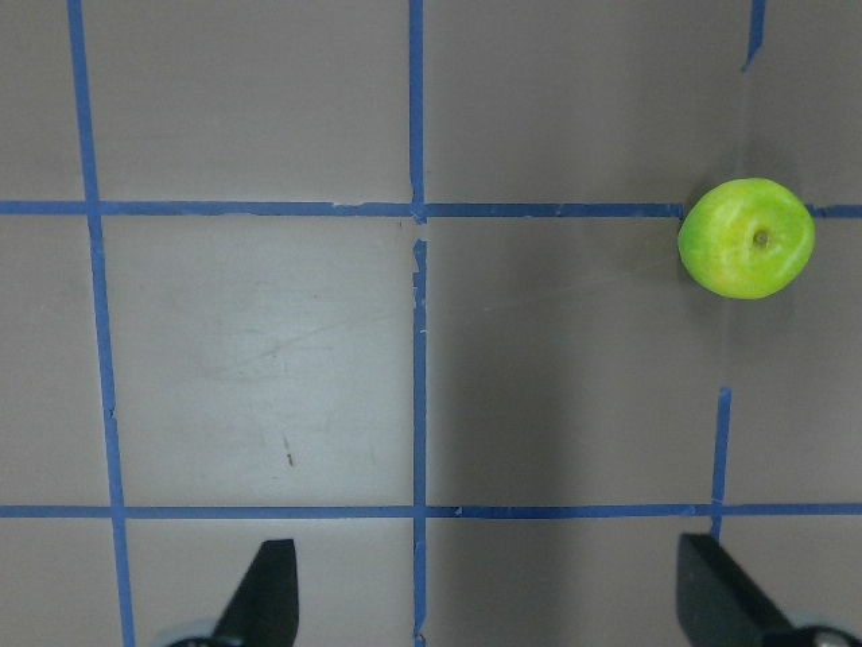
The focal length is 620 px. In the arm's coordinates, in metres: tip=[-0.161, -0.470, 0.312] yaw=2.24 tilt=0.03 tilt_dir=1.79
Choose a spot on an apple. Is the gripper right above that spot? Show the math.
Apple: at (746, 236)
Going straight down, the gripper lands at: (441, 348)
Gap right in the picture ~ 0.196 m
Gap up in the picture ~ 0.078 m
Picture right, in the arm's axes = (cos(yaw), sin(yaw)) = (cos(2.24), sin(2.24)) = (-0.620, 0.784)
Picture up, in the arm's axes = (-sin(yaw), cos(yaw)) = (-0.784, -0.620)
Move = gap right * picture right + gap up * picture up = 0.196 * (-0.620, 0.784) + 0.078 * (-0.784, -0.620) = (-0.183, 0.105) m
New position = tip + move = (-0.161, -0.470) + (-0.183, 0.105) = (-0.344, -0.365) m
Distance to move = sqrt((-0.183)**2 + 0.105**2) = 0.211 m
Lined up (within 0.02 m)? 0.211 >= 0.02, so no
